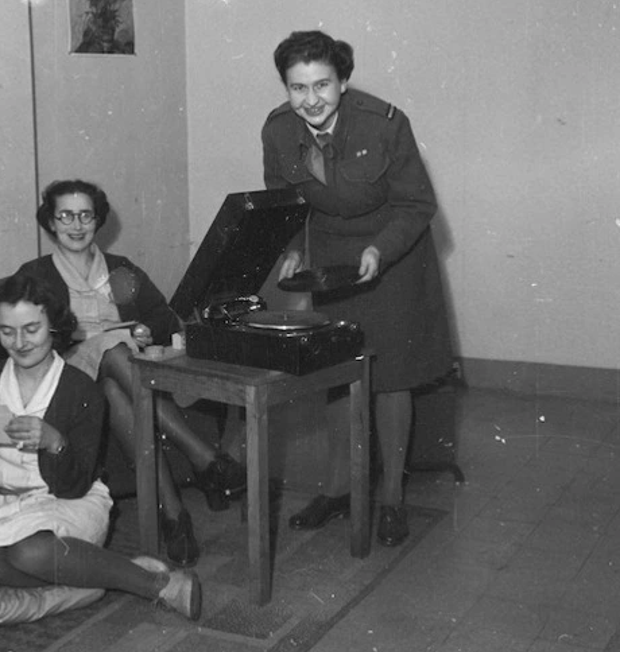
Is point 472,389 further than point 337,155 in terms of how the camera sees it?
Yes

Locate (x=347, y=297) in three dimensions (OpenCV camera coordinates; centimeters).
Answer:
(11, -9, 338)

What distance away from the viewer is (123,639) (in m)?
2.69

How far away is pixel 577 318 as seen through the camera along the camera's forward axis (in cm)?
498

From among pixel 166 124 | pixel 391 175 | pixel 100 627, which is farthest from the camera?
pixel 166 124

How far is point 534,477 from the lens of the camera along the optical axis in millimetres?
3894

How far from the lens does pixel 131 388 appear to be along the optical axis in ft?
11.0

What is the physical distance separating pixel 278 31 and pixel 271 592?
8.95 feet

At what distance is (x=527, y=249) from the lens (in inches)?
199

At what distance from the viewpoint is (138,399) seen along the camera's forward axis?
301cm

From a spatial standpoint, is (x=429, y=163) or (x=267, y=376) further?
(x=429, y=163)

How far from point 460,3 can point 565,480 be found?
2.26 m

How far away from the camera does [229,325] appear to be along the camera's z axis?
2.93m

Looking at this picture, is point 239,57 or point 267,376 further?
point 239,57

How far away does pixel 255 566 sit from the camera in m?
2.88

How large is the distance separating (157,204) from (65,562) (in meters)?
2.04

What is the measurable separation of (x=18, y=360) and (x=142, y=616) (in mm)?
748

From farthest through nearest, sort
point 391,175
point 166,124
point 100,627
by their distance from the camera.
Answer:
point 166,124 > point 391,175 > point 100,627

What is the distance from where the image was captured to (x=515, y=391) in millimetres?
5060

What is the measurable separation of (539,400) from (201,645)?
259 cm

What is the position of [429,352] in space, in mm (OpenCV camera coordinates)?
(371, 82, 3428)

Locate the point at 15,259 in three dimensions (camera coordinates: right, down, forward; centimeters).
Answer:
(-105, -24, 386)

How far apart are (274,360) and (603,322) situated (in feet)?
8.26
